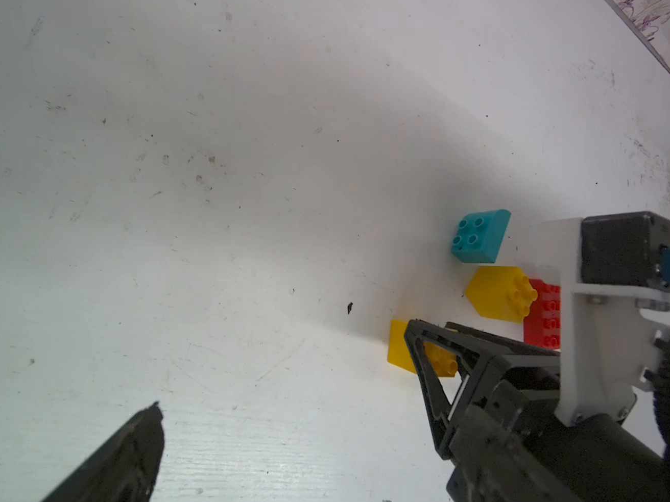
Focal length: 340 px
Is the point at (223, 165) or is the point at (455, 152) the farther one from the camera? point at (455, 152)
Estimate the camera's range to the point at (490, 472). Use centimeters. Digits only. 8.5
From the viewpoint of this shot, is the point at (644, 150) under 34 cm away? Reply YES or NO. NO
The point at (398, 187) and the point at (208, 484): which one is nearer to the camera? point at (208, 484)
Give me the range from the camera to the point at (301, 89). Use centimeters. Digits only. 24.7
How far are the point at (398, 187) and the point at (644, 150) from each other in centimeters? Digits only. 46.0
